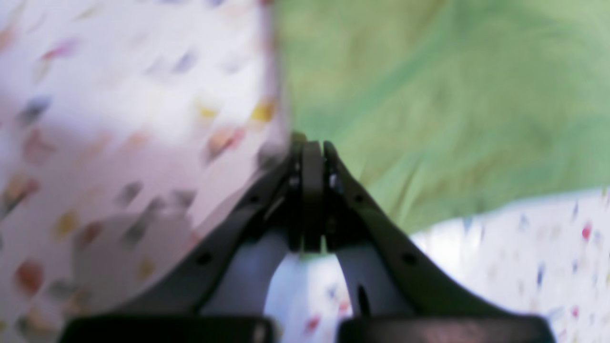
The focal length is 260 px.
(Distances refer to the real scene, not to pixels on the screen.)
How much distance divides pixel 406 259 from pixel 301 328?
9.0 cm

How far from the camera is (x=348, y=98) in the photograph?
132mm

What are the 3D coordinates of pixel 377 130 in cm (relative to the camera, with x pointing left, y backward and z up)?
(-3.5, -13.7, 2.3)

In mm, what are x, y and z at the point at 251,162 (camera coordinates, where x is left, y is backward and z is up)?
(27, -121, 5)

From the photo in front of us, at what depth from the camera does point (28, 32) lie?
0.10 meters

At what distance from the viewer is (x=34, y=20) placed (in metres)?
0.10

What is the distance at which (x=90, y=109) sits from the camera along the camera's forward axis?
0.361ft

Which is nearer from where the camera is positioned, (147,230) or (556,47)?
(147,230)

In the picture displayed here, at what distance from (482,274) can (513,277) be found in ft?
0.07

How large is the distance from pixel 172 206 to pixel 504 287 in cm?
19.4

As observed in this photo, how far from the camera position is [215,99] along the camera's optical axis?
4.63 inches

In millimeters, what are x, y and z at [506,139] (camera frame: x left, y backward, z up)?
(-117, -153, 21)

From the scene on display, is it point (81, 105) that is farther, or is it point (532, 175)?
point (532, 175)

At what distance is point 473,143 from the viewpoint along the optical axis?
149 millimetres

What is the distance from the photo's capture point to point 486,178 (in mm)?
152

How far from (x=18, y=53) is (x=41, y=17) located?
0.058 ft

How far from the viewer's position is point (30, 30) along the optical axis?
10.5 cm

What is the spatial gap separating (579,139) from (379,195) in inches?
5.51

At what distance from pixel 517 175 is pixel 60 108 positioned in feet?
0.78

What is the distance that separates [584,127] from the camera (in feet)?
0.53

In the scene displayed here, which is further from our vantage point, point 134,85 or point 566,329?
point 566,329
